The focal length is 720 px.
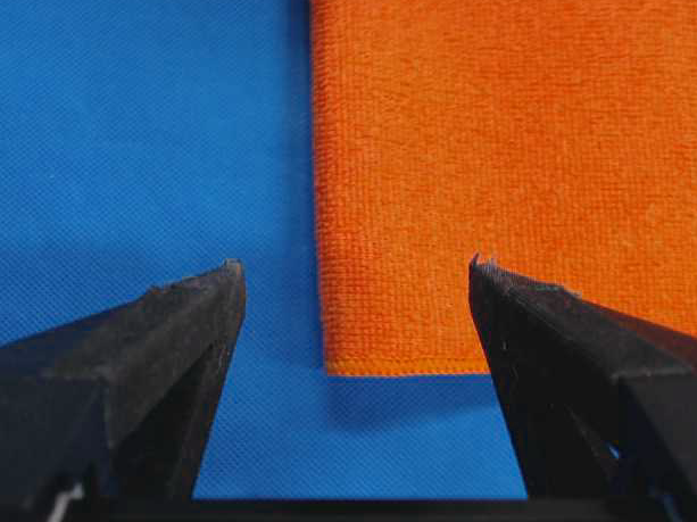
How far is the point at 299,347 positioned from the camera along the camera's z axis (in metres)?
0.214

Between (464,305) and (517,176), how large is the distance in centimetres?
4.4

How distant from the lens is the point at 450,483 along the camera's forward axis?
21.1cm

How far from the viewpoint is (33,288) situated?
21.1 centimetres

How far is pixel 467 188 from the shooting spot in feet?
0.721

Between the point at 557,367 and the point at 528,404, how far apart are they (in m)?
0.027

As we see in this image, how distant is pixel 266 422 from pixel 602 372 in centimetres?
13.6

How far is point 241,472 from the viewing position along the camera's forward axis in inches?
8.18

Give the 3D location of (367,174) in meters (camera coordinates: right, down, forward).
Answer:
(0.006, -0.026, 0.214)

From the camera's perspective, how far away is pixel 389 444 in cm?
21.2

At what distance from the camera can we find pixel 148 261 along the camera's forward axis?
214 mm

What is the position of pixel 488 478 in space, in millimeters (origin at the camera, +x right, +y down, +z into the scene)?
(41, 63, 212)

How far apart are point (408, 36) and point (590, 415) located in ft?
0.511

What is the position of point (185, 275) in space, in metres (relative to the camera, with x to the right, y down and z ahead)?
(-0.048, 0.004, 0.215)

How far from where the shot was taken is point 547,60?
22.8cm

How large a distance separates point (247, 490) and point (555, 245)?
116mm

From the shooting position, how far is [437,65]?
0.223 meters

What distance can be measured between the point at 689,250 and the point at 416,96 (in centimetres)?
9.6
